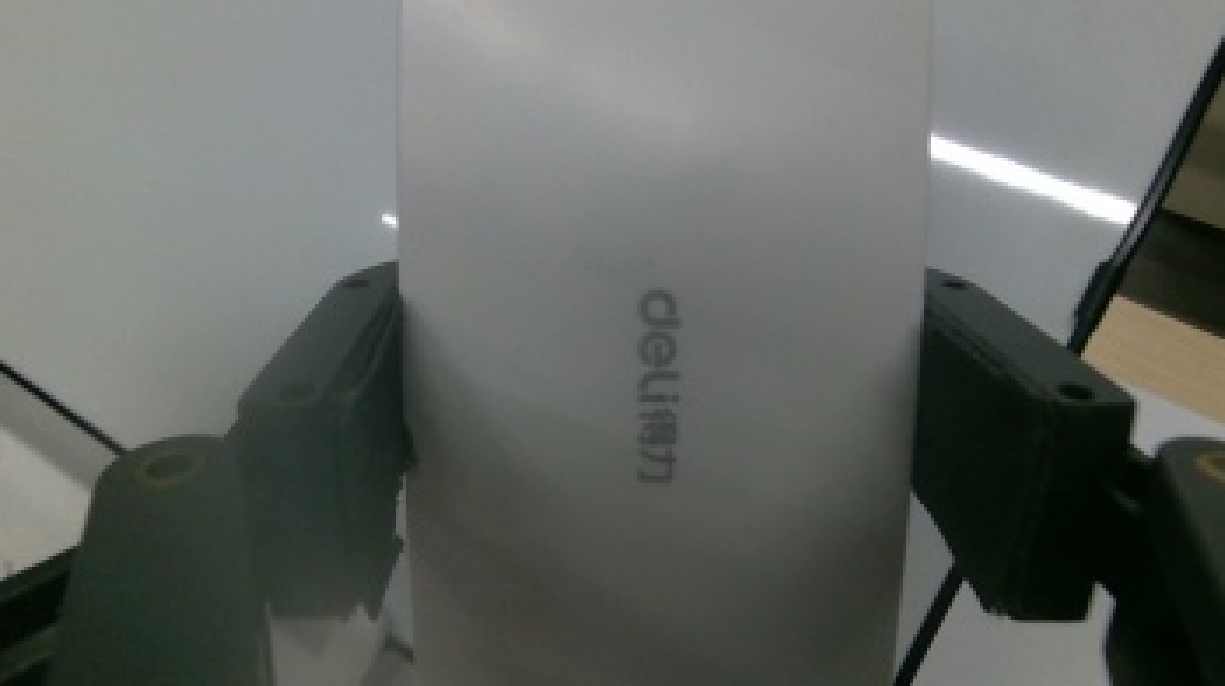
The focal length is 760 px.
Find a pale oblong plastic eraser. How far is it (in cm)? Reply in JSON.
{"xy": [663, 141], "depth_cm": 8.2}
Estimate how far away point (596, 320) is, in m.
0.084
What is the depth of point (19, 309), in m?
0.219
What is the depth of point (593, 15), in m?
0.082
